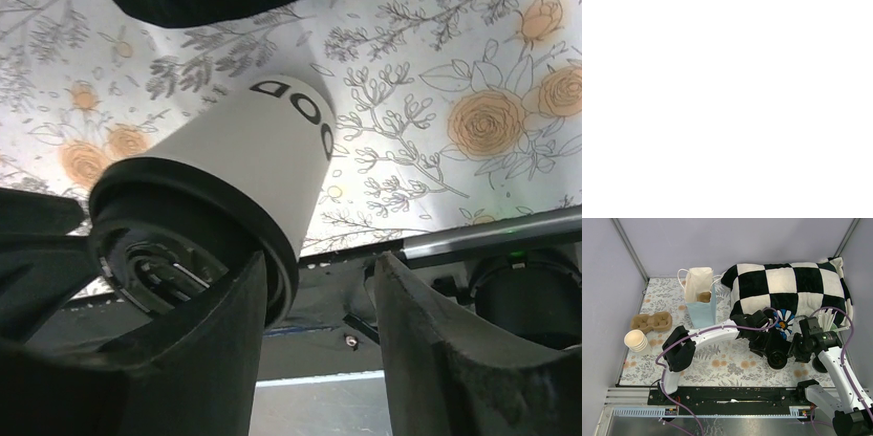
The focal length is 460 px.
(1) For this image, determine the depth of the cup located at [241, 173]. Report lengths in cm. Answer in a sentence.
Solution: I'd say 15.5 centimetres.
(2) You're trying to reach the cup located at [241, 173]. Move left or right? Answer in a sentence.
Solution: Pretty sure it's left.
